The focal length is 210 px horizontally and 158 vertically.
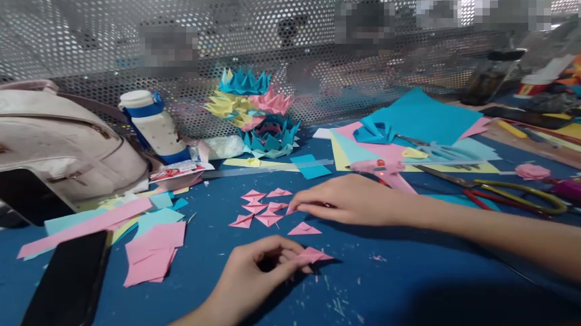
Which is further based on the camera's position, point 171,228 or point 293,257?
point 171,228

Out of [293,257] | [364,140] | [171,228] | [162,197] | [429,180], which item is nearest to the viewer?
[293,257]

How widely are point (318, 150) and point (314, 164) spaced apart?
0.242ft

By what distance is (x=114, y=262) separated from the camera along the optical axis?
28.7 centimetres

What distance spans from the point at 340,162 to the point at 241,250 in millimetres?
321

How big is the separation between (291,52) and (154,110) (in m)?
0.420

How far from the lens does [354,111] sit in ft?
2.299

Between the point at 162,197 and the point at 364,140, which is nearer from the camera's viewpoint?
the point at 162,197

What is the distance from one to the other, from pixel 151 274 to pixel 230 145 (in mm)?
362

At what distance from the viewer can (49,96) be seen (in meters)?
0.296

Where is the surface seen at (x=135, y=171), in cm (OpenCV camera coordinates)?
(-34.9, 2.5, 43.3)

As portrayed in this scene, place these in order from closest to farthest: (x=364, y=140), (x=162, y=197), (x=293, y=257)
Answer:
(x=293, y=257) < (x=162, y=197) < (x=364, y=140)

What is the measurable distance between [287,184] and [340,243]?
6.55 inches

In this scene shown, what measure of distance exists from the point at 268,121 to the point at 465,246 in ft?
1.497

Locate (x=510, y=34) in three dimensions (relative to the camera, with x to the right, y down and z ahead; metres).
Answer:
(0.583, -0.458, 0.618)

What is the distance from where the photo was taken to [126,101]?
362 mm

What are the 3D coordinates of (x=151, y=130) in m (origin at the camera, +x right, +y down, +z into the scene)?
(-0.296, -0.092, 0.411)

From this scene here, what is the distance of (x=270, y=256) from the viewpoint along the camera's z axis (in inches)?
10.53

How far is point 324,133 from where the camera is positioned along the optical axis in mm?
593

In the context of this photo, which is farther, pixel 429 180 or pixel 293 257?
pixel 429 180

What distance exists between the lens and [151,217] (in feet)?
1.160

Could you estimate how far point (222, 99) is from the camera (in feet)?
1.406

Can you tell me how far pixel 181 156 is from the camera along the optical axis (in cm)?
50.0
